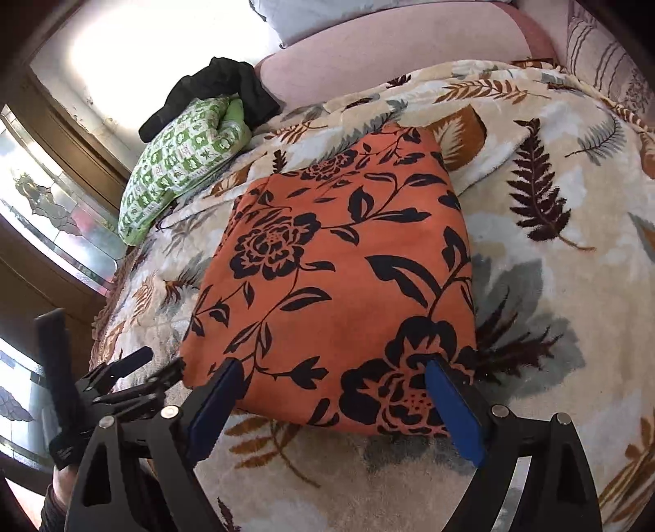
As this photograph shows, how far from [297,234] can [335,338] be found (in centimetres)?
9.8

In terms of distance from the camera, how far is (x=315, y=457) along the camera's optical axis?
5.80 inches

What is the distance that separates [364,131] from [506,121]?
8.53 inches

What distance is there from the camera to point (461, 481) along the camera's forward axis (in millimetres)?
101

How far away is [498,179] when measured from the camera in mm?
195

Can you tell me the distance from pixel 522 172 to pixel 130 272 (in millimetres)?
887

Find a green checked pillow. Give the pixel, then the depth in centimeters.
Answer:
(180,168), 46.8 centimeters

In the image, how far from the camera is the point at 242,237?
223mm

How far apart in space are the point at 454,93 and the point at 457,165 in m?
0.220

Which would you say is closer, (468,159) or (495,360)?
(495,360)

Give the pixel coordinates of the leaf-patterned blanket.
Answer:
(553, 319)

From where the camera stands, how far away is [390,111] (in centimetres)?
33.4

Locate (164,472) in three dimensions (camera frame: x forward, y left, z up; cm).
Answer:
(4.1, 4.3, -4.7)

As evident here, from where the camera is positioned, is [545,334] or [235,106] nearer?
[545,334]

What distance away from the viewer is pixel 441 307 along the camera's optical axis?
0.400 feet

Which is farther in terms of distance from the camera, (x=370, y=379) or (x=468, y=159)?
(x=468, y=159)

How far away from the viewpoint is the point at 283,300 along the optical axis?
167 mm

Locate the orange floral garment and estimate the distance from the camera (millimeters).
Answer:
(340, 287), 151 millimeters

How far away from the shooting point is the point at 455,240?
13.7 cm

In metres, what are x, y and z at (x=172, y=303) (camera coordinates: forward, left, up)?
(0.341, 0.251, -0.024)
